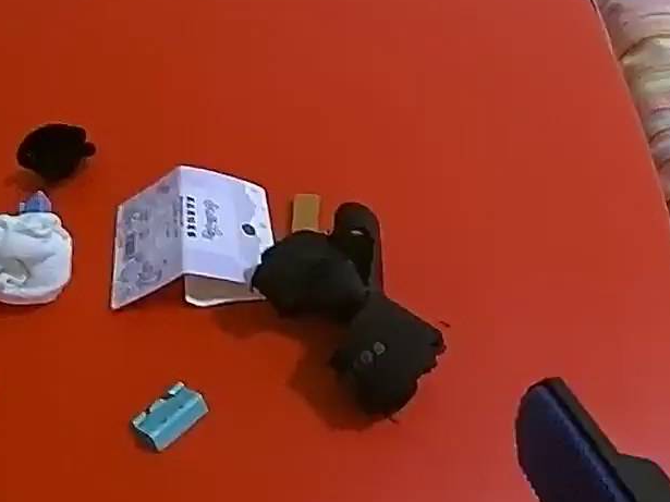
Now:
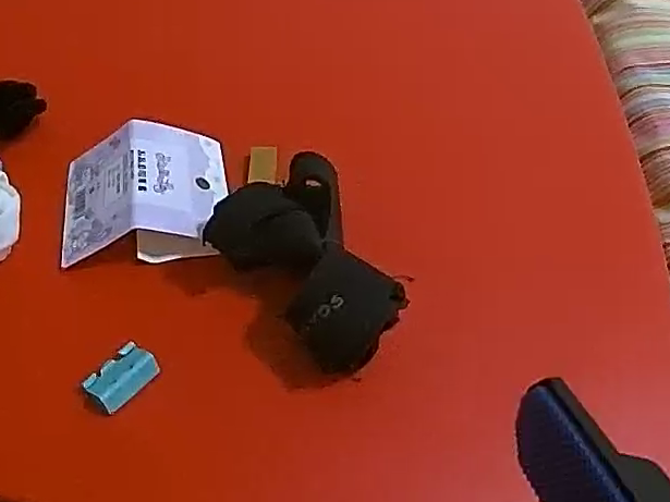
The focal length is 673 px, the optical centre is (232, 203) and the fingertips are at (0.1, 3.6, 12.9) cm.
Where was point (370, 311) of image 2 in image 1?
[411, 358]
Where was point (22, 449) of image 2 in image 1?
[69, 481]
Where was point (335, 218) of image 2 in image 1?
[377, 266]
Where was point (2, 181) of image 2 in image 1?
[55, 224]
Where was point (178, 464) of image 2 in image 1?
[220, 498]
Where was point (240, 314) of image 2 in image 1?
[285, 357]
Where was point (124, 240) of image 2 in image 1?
[174, 284]
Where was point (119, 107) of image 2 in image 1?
[166, 152]
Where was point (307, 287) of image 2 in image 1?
[351, 333]
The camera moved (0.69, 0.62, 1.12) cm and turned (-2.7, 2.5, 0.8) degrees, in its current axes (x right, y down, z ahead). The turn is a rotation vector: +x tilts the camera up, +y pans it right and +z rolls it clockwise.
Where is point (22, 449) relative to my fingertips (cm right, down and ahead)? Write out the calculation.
Match in image 1: (69, 481)
Lens distortion: too large to triangulate
Depth ≈ 22.2 cm
Right of the camera ≈ -7.6 cm
Down from the camera ≈ 8.8 cm
Offset = (right, down, depth) - fingertips = (-7.6, 8.8, 22.2) - (0.1, 3.6, 12.9) = (-7.7, 5.2, 9.3) cm
Is that point where the fingertips would close? no
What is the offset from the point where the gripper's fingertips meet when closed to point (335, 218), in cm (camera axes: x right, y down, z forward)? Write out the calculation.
Match in image 1: (377, 266)
Lens distortion: too large to triangulate
Depth ≈ 25.3 cm
Right of the camera = (x - centre x) * depth / focal length = (335 - 232) * 25.3 / 673 = 3.9 cm
Down from the camera = (y - centre y) * depth / focal length = (218 - 203) * 25.3 / 673 = 0.6 cm
Offset = (right, down, depth) - fingertips = (3.9, 0.6, 25.3) - (0.1, 3.6, 12.9) = (3.8, -3.0, 12.4) cm
Is that point where the fingertips would close? no
